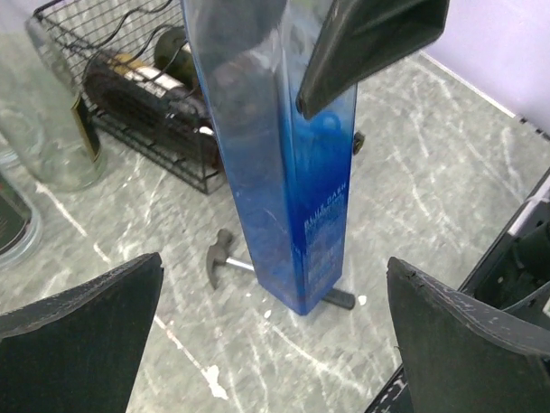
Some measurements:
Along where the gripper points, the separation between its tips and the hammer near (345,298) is 12 cm.
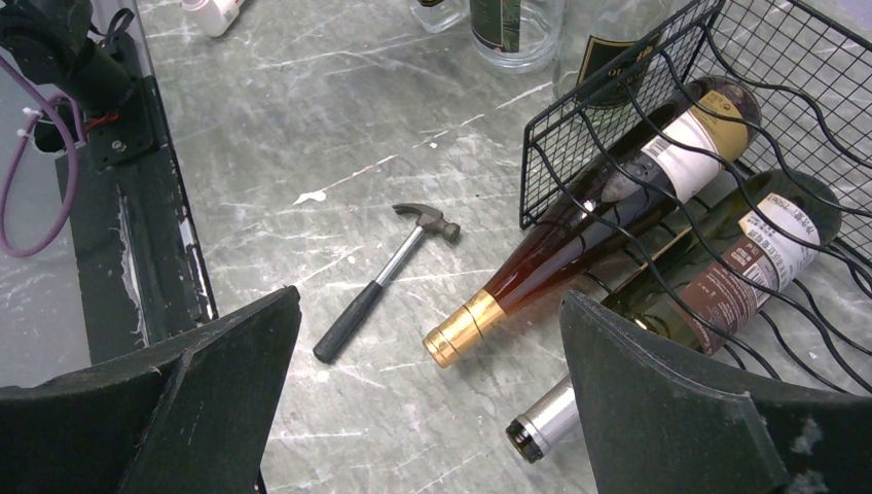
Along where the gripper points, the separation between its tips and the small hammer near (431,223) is 19 cm.
